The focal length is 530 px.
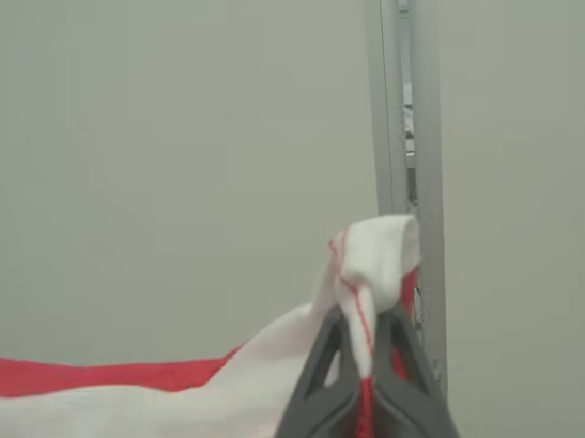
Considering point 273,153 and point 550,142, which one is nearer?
point 550,142

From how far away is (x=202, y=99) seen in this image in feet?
2.25

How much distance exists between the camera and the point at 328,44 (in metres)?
0.61

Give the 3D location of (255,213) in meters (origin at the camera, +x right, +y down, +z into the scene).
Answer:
(-0.046, -0.006, 0.683)

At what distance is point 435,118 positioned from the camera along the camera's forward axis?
1.887ft

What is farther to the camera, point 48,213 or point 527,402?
point 48,213

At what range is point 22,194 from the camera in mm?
829

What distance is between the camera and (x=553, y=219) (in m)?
0.54

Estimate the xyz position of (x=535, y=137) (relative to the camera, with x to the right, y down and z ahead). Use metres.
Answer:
(0.253, -0.087, 0.533)

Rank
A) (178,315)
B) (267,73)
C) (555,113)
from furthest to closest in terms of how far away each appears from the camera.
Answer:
(178,315)
(267,73)
(555,113)

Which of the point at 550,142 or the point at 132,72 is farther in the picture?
the point at 132,72

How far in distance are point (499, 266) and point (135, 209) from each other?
0.49 metres

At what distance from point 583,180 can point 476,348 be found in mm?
226

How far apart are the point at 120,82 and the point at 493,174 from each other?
1.590 feet

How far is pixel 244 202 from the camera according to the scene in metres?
0.69

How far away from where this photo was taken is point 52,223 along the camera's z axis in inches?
32.18

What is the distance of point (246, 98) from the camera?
26.06 inches

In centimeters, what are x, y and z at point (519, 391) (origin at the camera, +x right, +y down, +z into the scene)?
(26.6, 20.3, 57.8)

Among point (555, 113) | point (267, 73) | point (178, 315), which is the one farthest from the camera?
point (178, 315)

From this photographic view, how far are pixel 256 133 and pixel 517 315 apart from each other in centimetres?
37.9

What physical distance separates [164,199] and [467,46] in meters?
0.43

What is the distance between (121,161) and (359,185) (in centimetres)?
33.3

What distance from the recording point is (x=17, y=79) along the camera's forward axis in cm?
79.4
